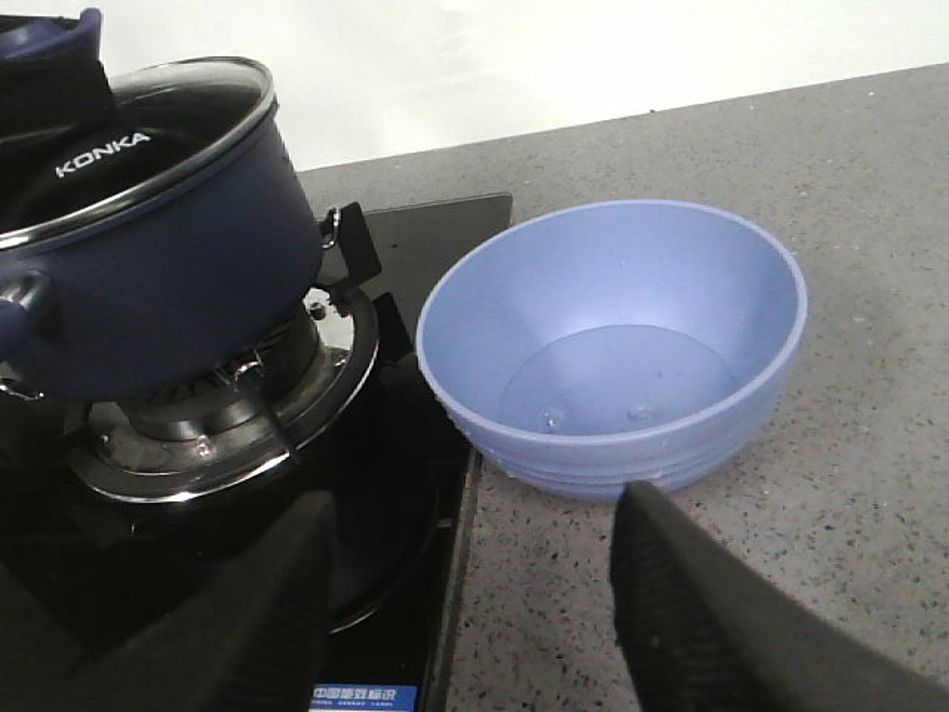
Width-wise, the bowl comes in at 0.137 metres.
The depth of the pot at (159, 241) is 0.283 metres.
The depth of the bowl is 0.352 metres.
